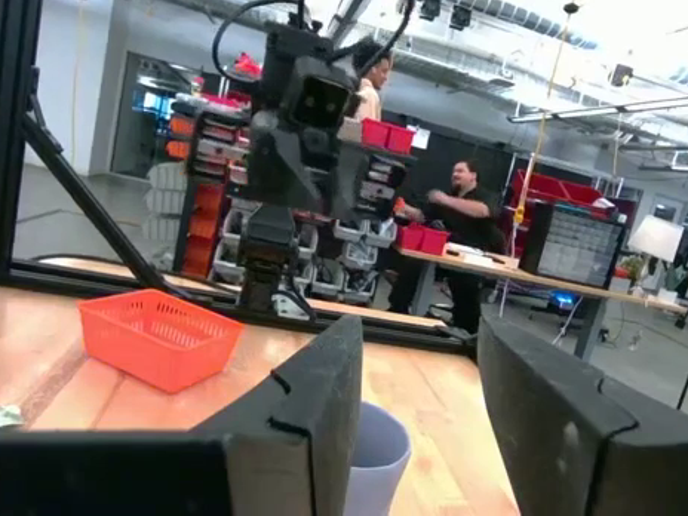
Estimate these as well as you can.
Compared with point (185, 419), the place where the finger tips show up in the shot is higher.
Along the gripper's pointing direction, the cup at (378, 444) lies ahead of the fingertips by 0.180 m.
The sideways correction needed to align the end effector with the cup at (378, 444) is 0.006 m left.
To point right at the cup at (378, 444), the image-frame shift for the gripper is down.
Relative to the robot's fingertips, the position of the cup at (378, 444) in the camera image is lower.
